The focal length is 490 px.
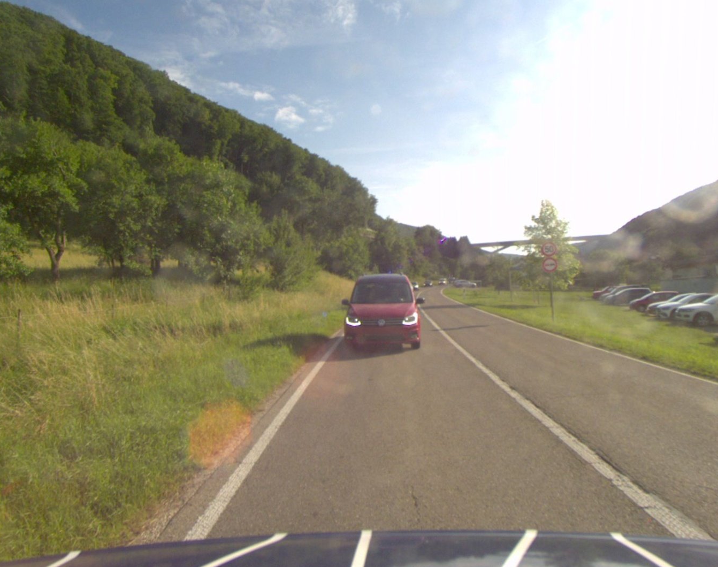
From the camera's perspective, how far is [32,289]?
62.2ft

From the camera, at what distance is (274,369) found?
865 cm

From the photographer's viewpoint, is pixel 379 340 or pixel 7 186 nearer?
pixel 379 340

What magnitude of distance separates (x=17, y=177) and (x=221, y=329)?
12.7 m

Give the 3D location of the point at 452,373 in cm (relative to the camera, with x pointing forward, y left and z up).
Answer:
(873, -169, -162)

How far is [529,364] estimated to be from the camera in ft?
30.8

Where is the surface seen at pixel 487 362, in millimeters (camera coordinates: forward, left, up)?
(9715, -2590, -1583)

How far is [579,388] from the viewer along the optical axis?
7.27 meters

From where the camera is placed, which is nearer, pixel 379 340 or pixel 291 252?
pixel 379 340

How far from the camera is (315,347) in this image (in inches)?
488

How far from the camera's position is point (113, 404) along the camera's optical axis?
21.7ft

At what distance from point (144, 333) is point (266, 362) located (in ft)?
20.3

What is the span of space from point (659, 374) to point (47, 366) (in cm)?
1009

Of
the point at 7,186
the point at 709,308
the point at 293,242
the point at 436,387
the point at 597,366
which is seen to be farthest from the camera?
the point at 293,242

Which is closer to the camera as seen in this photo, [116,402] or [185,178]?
[116,402]

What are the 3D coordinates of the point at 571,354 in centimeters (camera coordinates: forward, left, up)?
(1050, -462, -156)

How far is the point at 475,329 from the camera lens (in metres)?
16.1

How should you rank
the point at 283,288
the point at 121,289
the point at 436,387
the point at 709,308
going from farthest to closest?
the point at 283,288 → the point at 709,308 → the point at 121,289 → the point at 436,387

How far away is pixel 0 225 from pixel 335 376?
1479 centimetres

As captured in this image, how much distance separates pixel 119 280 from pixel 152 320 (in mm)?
11458

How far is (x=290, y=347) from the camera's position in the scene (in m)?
11.4

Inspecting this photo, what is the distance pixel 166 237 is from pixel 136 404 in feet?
68.2

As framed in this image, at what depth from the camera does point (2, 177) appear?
16451 millimetres
